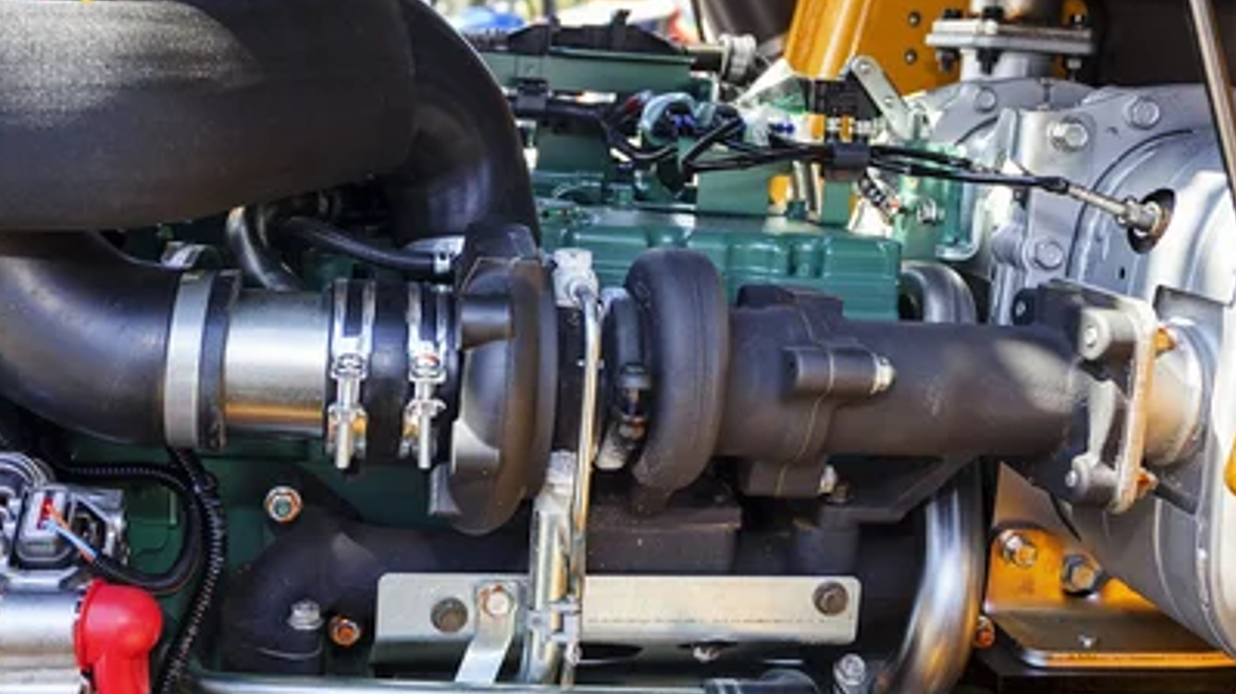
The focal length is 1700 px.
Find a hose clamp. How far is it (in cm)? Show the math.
Location: (348, 373)
Edges: (345, 469), (348, 280)
Apparent size = √((348 − 345)² + (469 − 280)²) = 189 px
True size ≈ 8.4 cm
Distance from the camera = focal length × true size ÷ apparent size = 1700 × 8.4 ÷ 189 = 75.6 cm
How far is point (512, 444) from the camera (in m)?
0.742
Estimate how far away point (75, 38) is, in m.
0.703
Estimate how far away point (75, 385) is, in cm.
74.7
